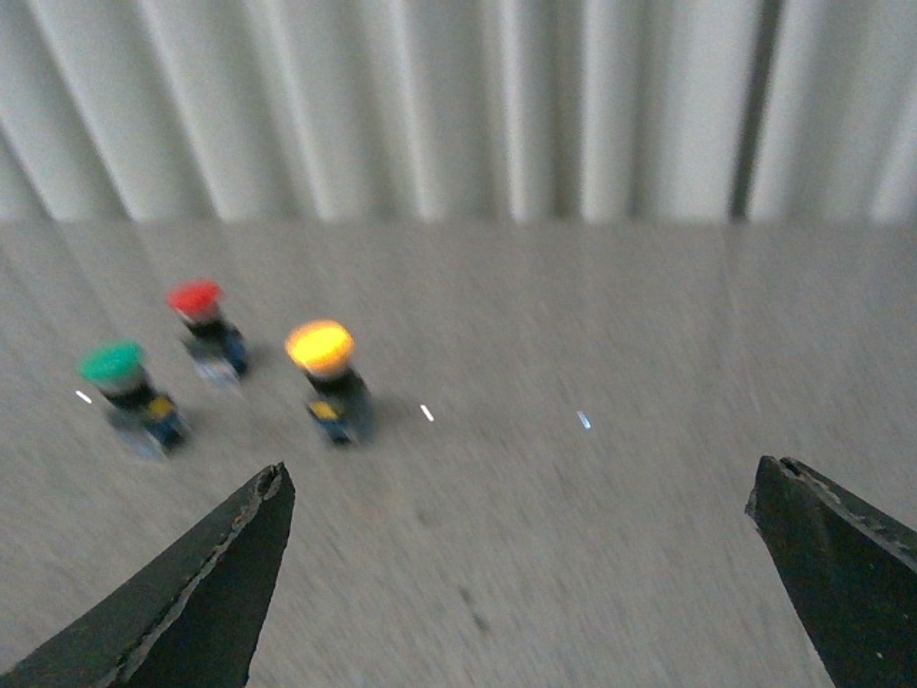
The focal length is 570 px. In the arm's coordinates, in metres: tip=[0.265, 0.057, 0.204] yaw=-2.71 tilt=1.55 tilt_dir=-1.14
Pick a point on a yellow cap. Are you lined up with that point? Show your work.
Yellow cap: at (320, 347)
Where the gripper would land if lowered vertically: below the picture
Gap right in the picture ≈ -0.106 m
Gap up in the picture ≈ 0.224 m
Picture right, in the arm's axes = (cos(yaw), sin(yaw)) = (cos(-2.71), sin(-2.71)) = (-0.908, -0.418)
Picture up, in the arm's axes = (-sin(yaw), cos(yaw)) = (0.418, -0.908)
Move = gap right × picture right + gap up × picture up = -0.106 × (-0.908, -0.418) + 0.224 × (0.418, -0.908) = (0.190, -0.159) m
Target = tip + move = (0.265, 0.057) + (0.190, -0.159) = (0.455, -0.102) m
Distance to move = √(0.190² + (-0.159)²) = 0.248 m
Lined up (within 0.02 m)? 0.248 ≥ 0.02, so no
